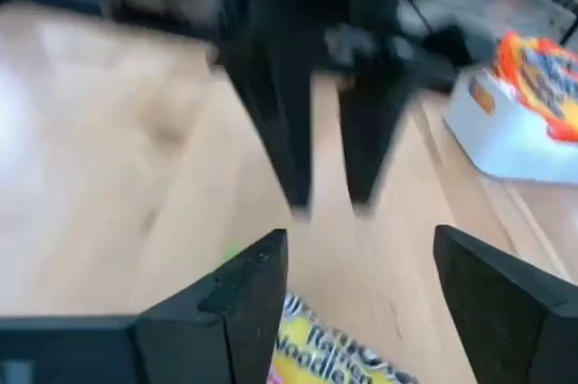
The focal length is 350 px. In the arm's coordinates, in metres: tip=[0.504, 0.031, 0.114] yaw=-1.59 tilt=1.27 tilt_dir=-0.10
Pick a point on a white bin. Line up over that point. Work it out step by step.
White bin: at (500, 131)
Going straight down, the gripper lands: below the image
Error right in the image ≈ 0.181 m
Error up in the image ≈ 0.237 m
Image right, in the arm's axes = (cos(yaw), sin(yaw)) = (cos(-1.59), sin(-1.59)) = (-0.019, -1.000)
Image up, in the arm's axes = (-sin(yaw), cos(yaw)) = (1.000, -0.019)
Move = error right × image right + error up × image up = 0.181 × (-0.019, -1.000) + 0.237 × (1.000, -0.019) = (0.234, -0.186) m
Goal = tip + move = (0.504, 0.031) + (0.234, -0.186) = (0.738, -0.155) m
Distance to move = √(0.234² + (-0.186)²) = 0.299 m
Lined up already (within 0.02 m)? 0.299 ≥ 0.02, so no
